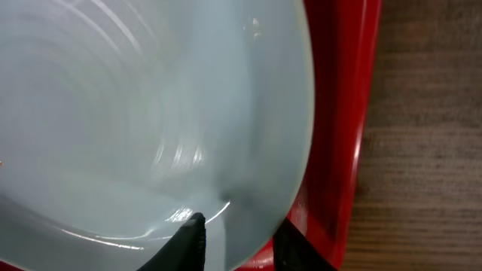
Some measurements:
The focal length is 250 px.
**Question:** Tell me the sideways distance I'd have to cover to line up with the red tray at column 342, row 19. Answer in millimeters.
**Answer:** 30 mm right.

